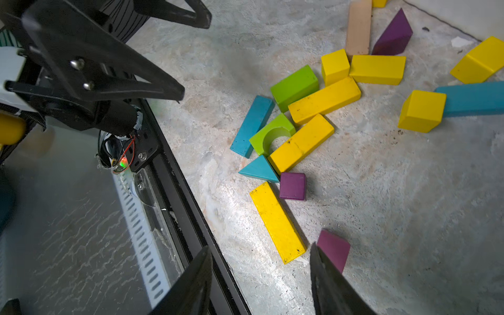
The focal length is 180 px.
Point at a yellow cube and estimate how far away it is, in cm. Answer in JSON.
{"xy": [420, 116], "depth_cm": 19.4}
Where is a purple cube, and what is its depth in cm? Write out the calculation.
Pixel: (293, 180)
Edges: (280, 185), (305, 186)
Apparent size = √((305 − 280)² + (186 − 185)²) = 25 px
Real size ≈ 3.0 cm
Depth = focal length × real size / apparent size = 180 × 3.0 / 25 = 21.6 cm
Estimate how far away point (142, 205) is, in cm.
30.7
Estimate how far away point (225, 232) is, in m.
0.254
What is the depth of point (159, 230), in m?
0.283
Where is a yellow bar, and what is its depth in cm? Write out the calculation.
Pixel: (287, 242)
Edges: (266, 227), (288, 216)
Apparent size = √((288 − 266)² + (227 − 216)²) = 25 px
Real size ≈ 3.0 cm
Depth = focal length × real size / apparent size = 180 × 3.0 / 25 = 21.6 cm
